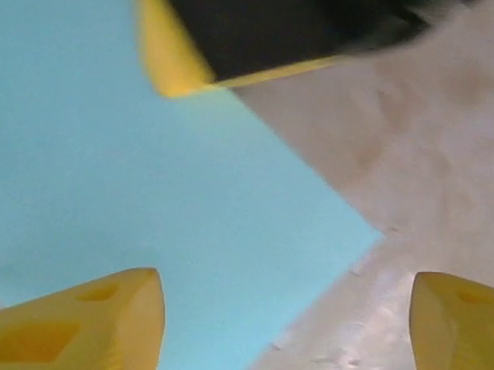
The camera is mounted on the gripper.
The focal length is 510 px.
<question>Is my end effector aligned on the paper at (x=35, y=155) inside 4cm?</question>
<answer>No.</answer>
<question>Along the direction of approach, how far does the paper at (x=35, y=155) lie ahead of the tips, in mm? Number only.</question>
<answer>76</answer>
